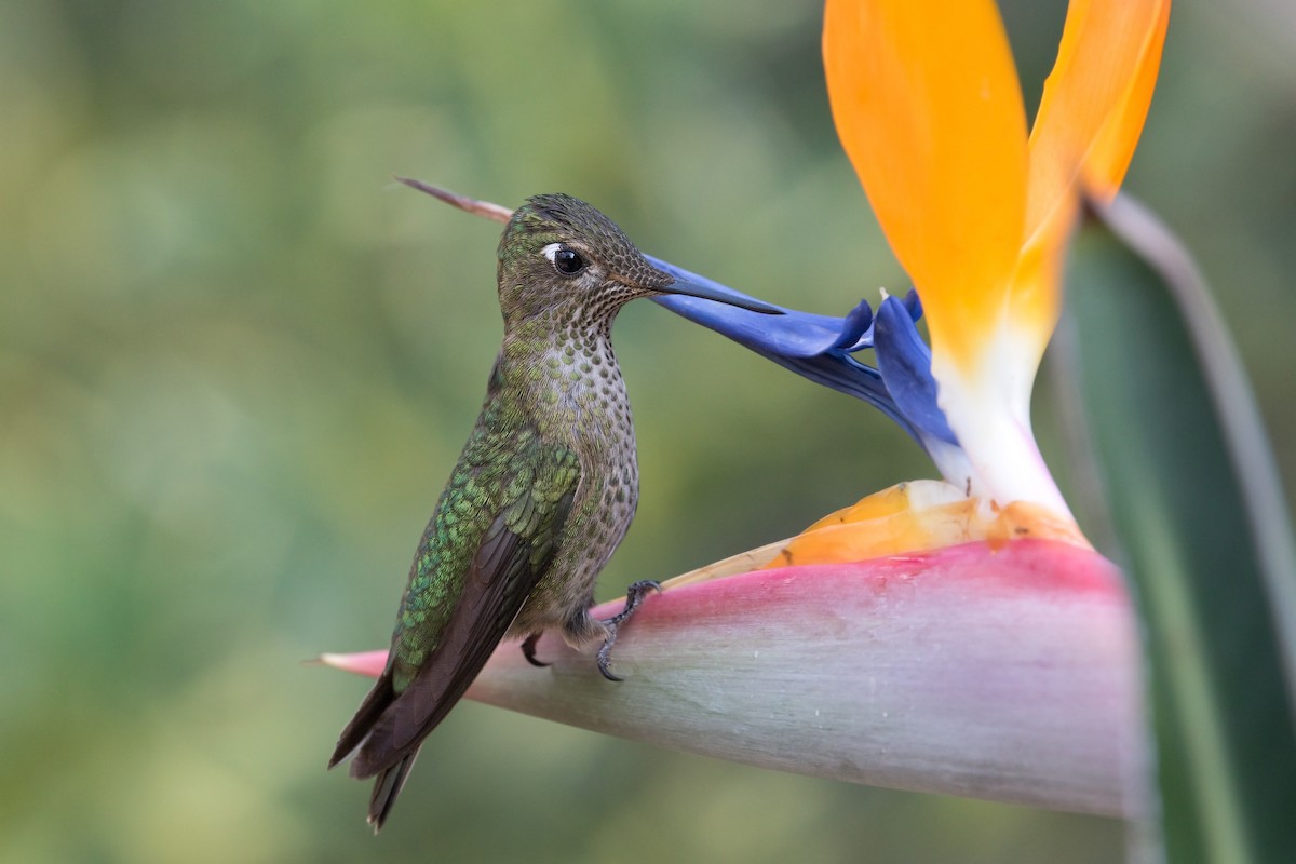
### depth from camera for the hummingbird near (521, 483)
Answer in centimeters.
Close to 26.7 centimeters.

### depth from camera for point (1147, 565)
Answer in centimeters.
Close to 15.8 centimeters.

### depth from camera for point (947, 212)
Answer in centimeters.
Close to 22.5 centimeters.

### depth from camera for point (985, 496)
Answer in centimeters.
Close to 24.1 centimeters.

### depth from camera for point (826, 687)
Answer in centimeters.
Close to 22.7 centimeters.

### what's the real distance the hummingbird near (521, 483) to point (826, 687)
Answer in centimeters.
Roughly 5.7 centimeters in a straight line.

